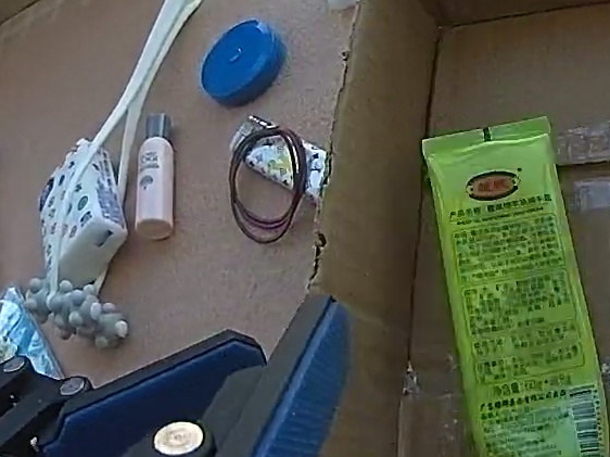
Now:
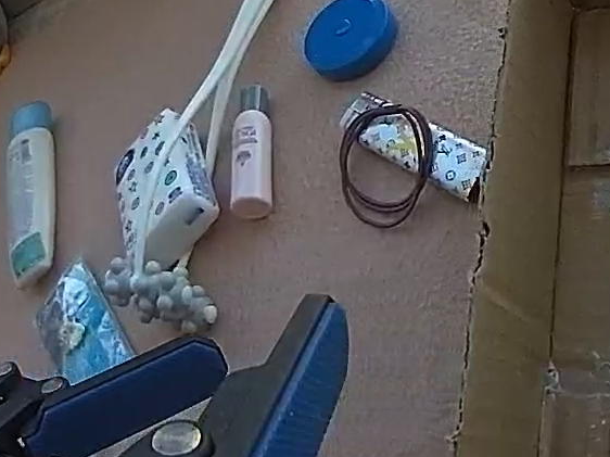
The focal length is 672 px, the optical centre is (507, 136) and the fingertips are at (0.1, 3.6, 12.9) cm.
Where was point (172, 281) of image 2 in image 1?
[82, 298]
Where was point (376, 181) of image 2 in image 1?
[260, 199]
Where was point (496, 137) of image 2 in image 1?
[334, 155]
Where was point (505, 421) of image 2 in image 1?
[357, 419]
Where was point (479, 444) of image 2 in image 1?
[342, 442]
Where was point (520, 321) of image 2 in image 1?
[373, 328]
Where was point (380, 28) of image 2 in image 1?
[268, 54]
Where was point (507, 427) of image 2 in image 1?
[358, 424]
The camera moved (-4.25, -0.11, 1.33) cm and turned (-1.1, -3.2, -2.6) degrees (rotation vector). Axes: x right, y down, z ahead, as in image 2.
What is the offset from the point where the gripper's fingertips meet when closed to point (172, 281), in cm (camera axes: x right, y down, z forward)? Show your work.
Match in image 1: (82, 298)
Lens distortion: too large to triangulate
Estimated depth ≈ 26.0 cm
Right of the camera ≈ -14.5 cm
Down from the camera ≈ 6.3 cm
From the fingertips = (right, down, depth) - fingertips = (-14.5, 6.3, 26.0) - (0.1, 3.6, 12.9) = (-14.6, 2.7, 13.1) cm
Between the fingers? no
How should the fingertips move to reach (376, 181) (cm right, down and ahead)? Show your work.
Match in image 1: (260, 199)
Lens distortion: too large to triangulate
Estimated depth ≈ 29.8 cm
Right of the camera = (x - centre x) · depth / focal length = (376 - 507) · 29.8 / 672 = -5.8 cm
Down from the camera = (y - centre y) · depth / focal length = (181 - 136) · 29.8 / 672 = 2.0 cm
From the fingertips = (right, down, depth) - fingertips = (-5.8, 2.0, 29.8) - (0.1, 3.6, 12.9) = (-5.9, -1.6, 16.9) cm
Between the fingers? no
